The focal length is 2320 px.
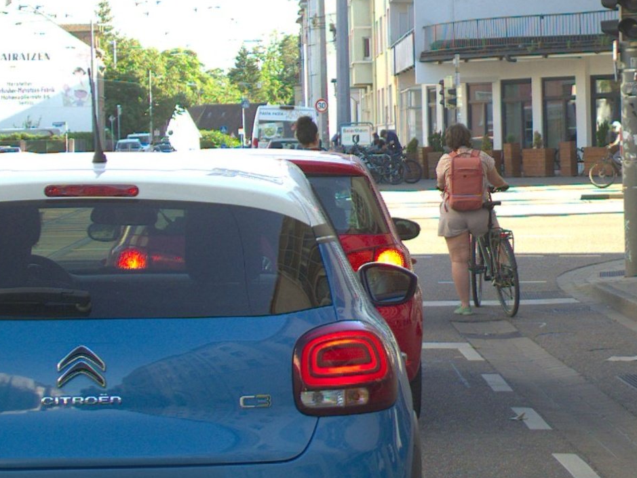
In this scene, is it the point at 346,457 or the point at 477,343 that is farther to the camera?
the point at 477,343

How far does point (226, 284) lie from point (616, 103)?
65.0 metres

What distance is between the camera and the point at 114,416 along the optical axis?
5605mm

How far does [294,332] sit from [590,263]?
2111cm

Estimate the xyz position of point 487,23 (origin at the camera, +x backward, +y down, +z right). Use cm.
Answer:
(-7353, -680, 537)

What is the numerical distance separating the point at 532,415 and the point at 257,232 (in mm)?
7223

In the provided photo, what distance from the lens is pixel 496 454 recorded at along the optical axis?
450 inches

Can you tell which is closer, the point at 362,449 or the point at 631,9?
the point at 362,449

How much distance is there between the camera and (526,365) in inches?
635

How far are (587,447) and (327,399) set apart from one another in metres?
6.08

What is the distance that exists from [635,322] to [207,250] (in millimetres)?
13816

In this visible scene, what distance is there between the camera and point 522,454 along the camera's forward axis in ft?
37.5

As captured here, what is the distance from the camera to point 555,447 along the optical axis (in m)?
11.7

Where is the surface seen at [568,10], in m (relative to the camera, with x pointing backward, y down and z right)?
(-73.57, -7.21, 7.94)

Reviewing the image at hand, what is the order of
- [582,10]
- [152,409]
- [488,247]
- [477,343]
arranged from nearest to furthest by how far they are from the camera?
[152,409]
[477,343]
[488,247]
[582,10]

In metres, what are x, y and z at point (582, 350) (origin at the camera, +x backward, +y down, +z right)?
(-17.02, 0.81, 1.94)

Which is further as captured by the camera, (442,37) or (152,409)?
(442,37)

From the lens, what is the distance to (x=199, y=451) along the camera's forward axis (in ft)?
18.4

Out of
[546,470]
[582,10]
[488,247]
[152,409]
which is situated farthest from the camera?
[582,10]

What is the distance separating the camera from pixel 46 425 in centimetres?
561

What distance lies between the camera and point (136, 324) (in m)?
5.68

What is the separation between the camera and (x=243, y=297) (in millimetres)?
5696

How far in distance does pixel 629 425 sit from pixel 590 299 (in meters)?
8.91
